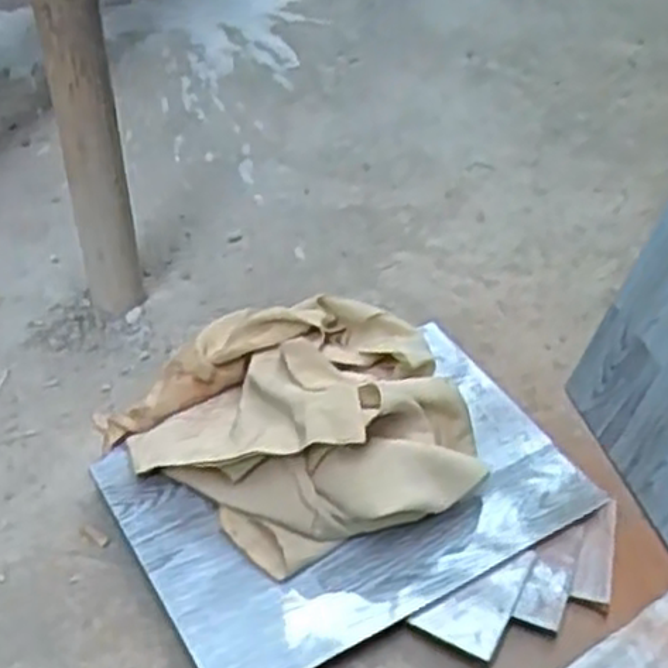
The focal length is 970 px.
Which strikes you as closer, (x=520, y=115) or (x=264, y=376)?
(x=264, y=376)

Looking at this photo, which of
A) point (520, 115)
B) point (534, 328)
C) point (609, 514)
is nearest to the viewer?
point (609, 514)

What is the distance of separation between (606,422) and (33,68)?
105.1 centimetres

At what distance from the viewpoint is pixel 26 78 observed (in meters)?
1.516

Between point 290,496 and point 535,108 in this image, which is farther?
point 535,108

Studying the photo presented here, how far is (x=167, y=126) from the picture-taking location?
55.16 inches

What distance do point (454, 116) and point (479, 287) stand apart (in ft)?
1.456

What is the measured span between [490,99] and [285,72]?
0.350 meters

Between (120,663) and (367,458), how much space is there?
26.7 centimetres

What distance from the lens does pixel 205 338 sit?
92.4 cm

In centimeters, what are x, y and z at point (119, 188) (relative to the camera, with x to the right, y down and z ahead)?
(-22.2, -15.1, 100.2)

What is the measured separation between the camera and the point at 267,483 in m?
0.849

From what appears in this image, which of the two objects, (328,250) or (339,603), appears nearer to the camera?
(339,603)

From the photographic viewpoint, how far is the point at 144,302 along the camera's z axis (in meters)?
1.120

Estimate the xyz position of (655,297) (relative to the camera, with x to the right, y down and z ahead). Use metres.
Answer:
(0.311, -0.036, 0.935)

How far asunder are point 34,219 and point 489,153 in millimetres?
657

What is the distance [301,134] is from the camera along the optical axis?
55.37 inches

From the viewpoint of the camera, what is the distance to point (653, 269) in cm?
94.0

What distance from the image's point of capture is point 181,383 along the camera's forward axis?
91.0 centimetres

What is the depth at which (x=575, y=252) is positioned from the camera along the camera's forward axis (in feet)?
4.145

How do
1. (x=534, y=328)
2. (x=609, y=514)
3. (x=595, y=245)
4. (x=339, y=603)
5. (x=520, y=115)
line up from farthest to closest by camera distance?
(x=520, y=115) > (x=595, y=245) > (x=534, y=328) > (x=609, y=514) > (x=339, y=603)

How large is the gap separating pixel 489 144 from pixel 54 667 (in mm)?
970

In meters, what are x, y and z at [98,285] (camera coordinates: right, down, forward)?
(-0.265, -0.054, 1.088)
